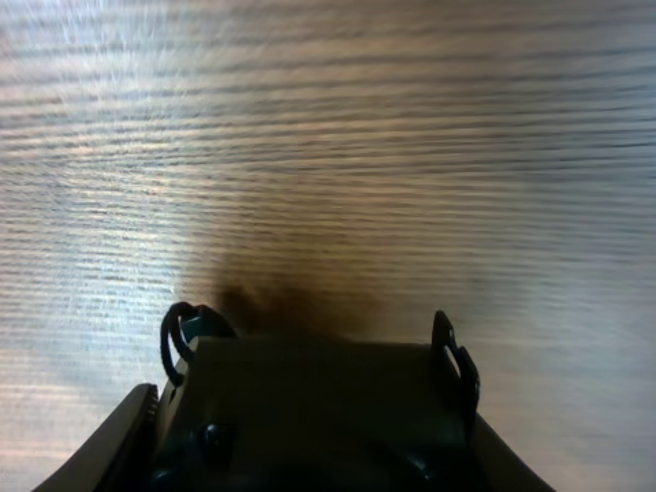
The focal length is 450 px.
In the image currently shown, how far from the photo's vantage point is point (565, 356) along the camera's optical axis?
0.374 feet

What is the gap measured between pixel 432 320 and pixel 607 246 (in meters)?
0.041

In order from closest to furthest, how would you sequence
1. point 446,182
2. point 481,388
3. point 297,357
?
point 297,357 < point 446,182 < point 481,388

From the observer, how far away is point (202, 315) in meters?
0.100

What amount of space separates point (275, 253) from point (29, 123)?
2.17 inches

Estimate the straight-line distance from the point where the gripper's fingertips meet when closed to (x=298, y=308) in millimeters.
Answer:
22

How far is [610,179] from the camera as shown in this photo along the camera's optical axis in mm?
92

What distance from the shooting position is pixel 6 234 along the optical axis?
0.093 meters

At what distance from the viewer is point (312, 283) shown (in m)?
0.102

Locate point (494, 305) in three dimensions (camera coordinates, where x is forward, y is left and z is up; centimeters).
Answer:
(10.6, -3.9, -1.4)

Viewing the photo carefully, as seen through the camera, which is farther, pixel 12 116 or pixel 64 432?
pixel 64 432

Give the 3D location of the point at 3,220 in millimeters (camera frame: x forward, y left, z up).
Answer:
(91, 71, 6)

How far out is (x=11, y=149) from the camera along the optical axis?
0.277 feet

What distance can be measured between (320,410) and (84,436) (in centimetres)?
9.9

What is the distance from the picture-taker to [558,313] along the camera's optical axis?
0.108 metres

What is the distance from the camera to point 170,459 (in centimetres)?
6.2

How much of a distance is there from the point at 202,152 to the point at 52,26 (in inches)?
1.32

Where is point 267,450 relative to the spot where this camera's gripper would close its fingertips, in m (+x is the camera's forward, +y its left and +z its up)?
(-0.036, 0.001, 0.007)

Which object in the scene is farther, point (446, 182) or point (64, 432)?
point (64, 432)

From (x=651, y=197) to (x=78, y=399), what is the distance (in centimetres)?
14.6

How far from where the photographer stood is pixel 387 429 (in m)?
0.061

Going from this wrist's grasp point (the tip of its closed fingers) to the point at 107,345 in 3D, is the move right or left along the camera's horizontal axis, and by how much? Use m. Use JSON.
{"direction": "left", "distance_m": 0.049}

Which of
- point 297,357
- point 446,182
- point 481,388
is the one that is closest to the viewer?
point 297,357

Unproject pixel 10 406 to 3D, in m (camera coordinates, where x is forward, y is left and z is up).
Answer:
(0.118, 0.089, -0.045)

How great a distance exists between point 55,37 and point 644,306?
5.38 inches

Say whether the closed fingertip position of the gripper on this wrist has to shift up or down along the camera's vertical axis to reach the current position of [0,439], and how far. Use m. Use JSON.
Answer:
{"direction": "down", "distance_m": 0.023}
